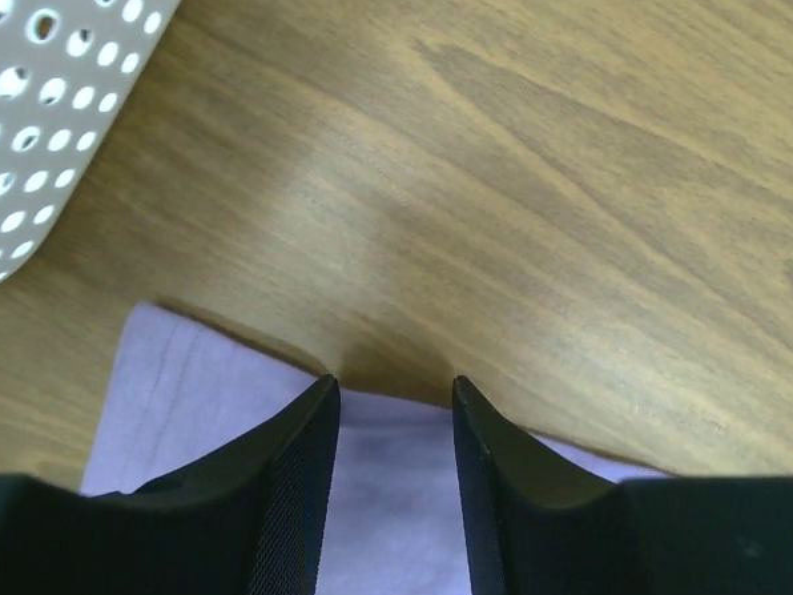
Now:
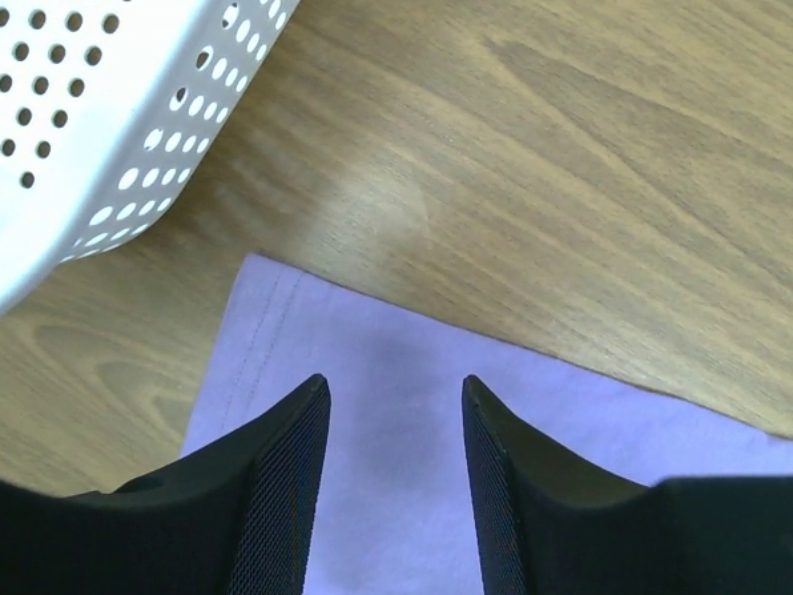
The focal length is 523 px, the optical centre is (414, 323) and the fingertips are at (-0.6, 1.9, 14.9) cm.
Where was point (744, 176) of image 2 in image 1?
[726, 208]
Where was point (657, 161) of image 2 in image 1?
[624, 190]
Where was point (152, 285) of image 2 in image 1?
[31, 336]
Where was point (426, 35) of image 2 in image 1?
[344, 37]
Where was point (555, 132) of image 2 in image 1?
[501, 155]
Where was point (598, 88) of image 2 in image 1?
[552, 102]
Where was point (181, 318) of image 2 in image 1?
[67, 374]
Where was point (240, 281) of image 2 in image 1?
[128, 334]
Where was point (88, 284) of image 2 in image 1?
out of view
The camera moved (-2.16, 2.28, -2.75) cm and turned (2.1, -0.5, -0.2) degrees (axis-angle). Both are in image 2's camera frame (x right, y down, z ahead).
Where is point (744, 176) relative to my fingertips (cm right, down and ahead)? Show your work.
Same point in image 1: (726, 208)
Lens distortion: small
Corrected for the turn = (726, 208) rotated by (-2.1, 0.5, 0.2) degrees = (730, 228)
Parallax in y = 228 - 176 = 52 px
Pixels from centre = 228 - 323 = -95 px
Depth = (focal length * move down - pixels from centre * move ahead) / parallax = (523 * 2.28 - (-95) * (-2.75)) / 52 = (1192.44 - 261.25) / 52 = 931.19 / 52 = 17.9 cm
Right of the camera ≈ 11.5 cm
Down from the camera ≈ -5.1 cm
From the fingertips = (right, down, depth) - fingertips = (11.5, -5.1, 17.9) - (-0.6, 1.9, 14.9) = (12.1, -7.0, 3.0) cm
Between the fingers? no
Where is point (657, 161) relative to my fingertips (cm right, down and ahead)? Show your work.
Same point in image 1: (624, 190)
Lens distortion: small
Corrected for the turn = (624, 190) rotated by (-2.1, 0.5, 0.2) degrees = (628, 211)
Parallax in y = 211 - 161 = 50 px
Pixels from centre = 211 - 323 = -112 px
Depth = (focal length * move down - pixels from centre * move ahead) / parallax = (523 * 2.28 - (-112) * (-2.75)) / 50 = (1192.44 - 308) / 50 = 884.44 / 50 = 17.7 cm
Right of the camera = (x - centre x) * depth / focal length = (657 - 414) * 17.7 / 523 = 8.2 cm
Down from the camera = (y - centre y) * depth / focal length = (161 - 323) * 17.7 / 523 = -5.5 cm
From the fingertips = (right, down, depth) - fingertips = (8.2, -5.5, 17.7) - (-0.6, 1.9, 14.9) = (8.8, -7.4, 2.8) cm
Between the fingers? no
